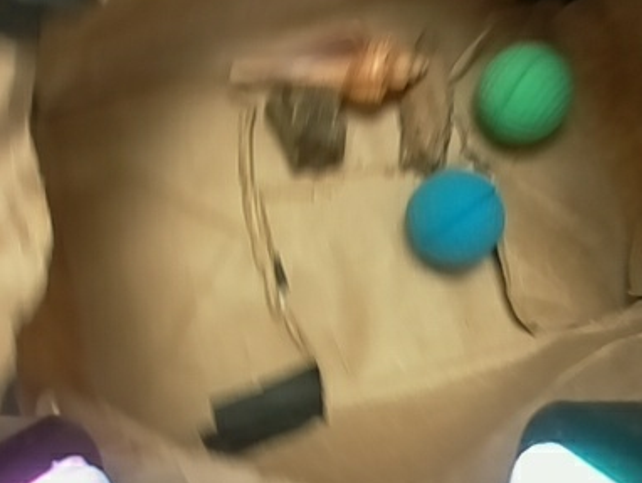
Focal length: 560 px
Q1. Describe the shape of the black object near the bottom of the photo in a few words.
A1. Roughly rectangular block

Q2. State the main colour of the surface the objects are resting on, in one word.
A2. Tan

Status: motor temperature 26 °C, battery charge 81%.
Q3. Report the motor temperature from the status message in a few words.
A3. 26 °C

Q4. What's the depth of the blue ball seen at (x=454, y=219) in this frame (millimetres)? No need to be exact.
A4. Approx. 216 millimeters.

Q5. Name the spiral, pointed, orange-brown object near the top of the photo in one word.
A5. Shell

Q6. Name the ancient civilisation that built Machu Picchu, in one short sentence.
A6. The Inca civilisation built Machu Picchu.

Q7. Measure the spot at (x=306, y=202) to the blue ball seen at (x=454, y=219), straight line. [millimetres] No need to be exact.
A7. Approx. 65 millimeters.

